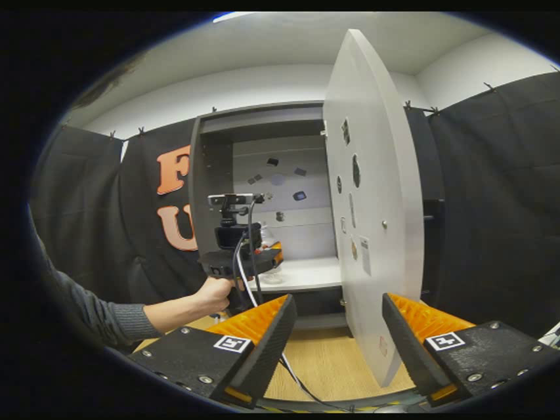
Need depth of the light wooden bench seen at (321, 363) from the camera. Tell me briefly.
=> It's 40.9 cm away.
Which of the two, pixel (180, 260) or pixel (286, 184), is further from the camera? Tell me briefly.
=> My answer is pixel (180, 260).
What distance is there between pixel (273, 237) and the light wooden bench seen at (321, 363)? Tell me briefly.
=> About 59.1 cm apart.
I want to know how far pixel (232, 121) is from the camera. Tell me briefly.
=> Roughly 53.3 cm from the viewpoint.
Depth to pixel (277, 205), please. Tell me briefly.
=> Looks like 83.1 cm.
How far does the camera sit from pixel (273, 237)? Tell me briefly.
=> It's 83.7 cm away.
